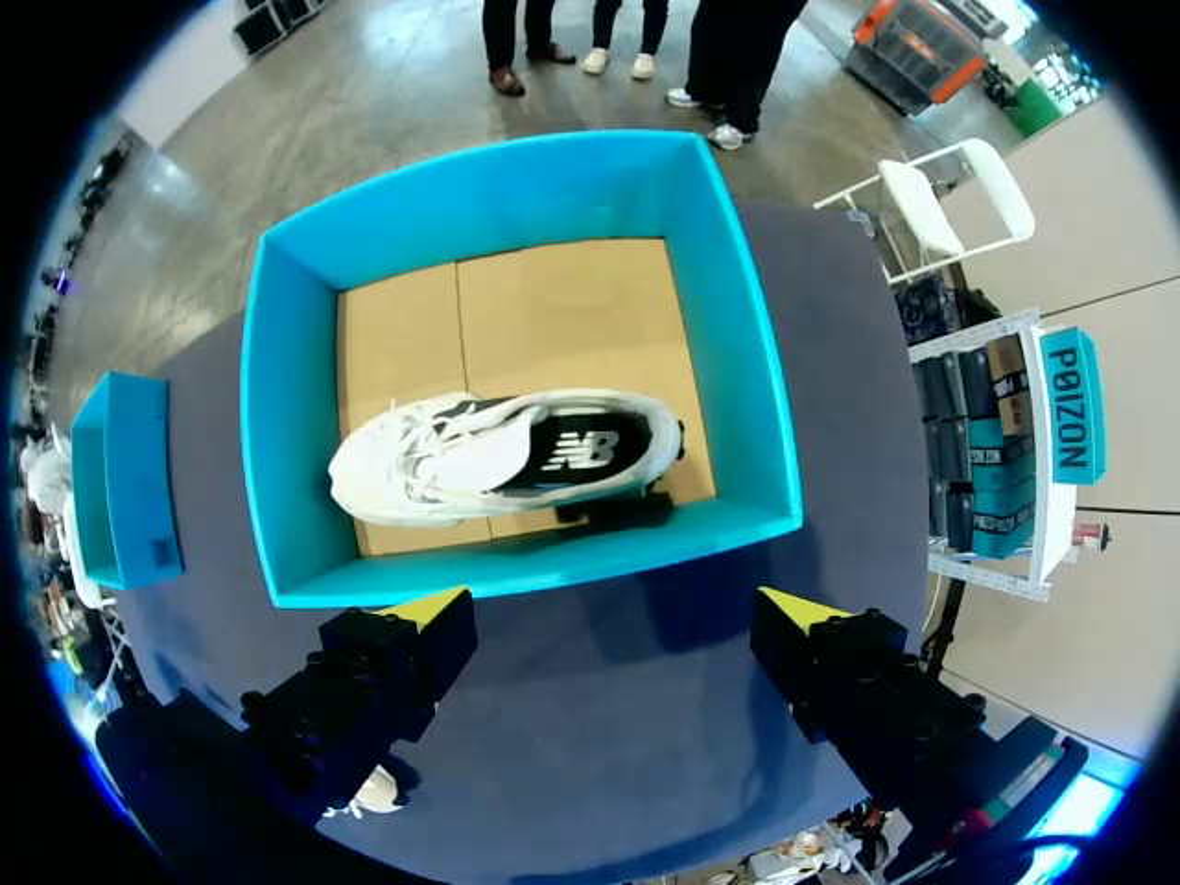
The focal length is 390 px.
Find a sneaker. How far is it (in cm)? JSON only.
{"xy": [448, 460], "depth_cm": 23.9}
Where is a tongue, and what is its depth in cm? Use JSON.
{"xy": [489, 456], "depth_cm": 22.6}
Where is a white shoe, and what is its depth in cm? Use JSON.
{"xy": [723, 137], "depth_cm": 114.9}
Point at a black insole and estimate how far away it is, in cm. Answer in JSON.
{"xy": [579, 450], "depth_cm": 29.6}
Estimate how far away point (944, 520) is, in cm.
99.7
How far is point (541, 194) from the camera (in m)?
0.266
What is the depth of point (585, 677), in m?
0.342
